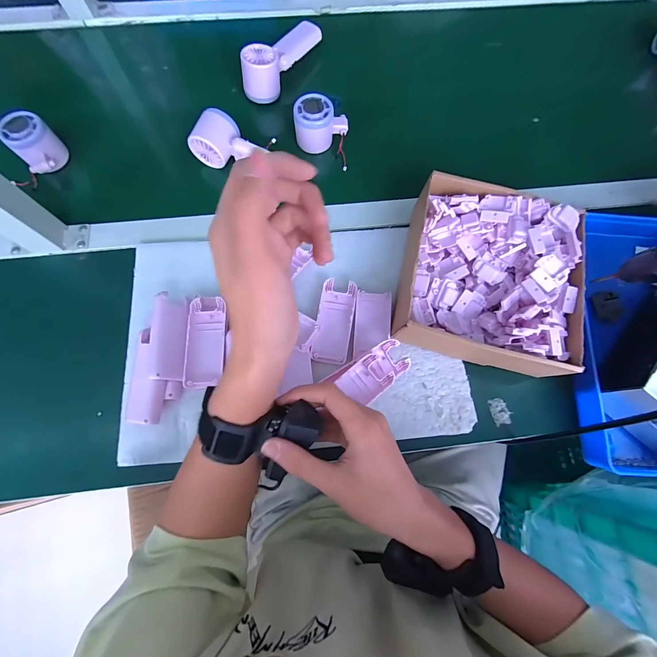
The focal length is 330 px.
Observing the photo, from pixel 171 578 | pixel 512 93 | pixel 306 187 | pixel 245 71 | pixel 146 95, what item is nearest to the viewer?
pixel 306 187

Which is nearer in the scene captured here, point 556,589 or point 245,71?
point 556,589

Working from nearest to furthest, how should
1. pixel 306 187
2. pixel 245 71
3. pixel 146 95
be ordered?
pixel 306 187, pixel 245 71, pixel 146 95

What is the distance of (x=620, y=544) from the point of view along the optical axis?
37.7 cm

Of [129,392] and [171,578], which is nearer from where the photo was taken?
[171,578]

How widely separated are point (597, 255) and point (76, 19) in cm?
97.1

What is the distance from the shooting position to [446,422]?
1.250 ft

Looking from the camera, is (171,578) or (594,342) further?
(594,342)

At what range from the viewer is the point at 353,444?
25.0 centimetres

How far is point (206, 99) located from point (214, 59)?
0.08 meters

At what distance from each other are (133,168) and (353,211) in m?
0.60

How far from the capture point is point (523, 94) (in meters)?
0.60

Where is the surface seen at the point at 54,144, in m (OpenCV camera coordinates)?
(-0.385, -0.259, 0.459)

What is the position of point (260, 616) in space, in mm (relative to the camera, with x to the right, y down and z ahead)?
(-54, 231, 262)

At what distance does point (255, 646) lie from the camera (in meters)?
0.23

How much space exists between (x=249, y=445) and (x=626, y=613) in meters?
0.48

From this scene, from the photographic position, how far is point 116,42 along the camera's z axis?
0.65m

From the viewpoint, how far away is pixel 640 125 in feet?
1.96

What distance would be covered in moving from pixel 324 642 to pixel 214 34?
3.366 feet

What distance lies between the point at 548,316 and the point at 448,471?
0.29 metres

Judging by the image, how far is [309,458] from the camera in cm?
24.9

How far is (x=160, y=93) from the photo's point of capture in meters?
0.73

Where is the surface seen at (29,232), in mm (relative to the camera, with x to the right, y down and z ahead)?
(-362, -117, 395)
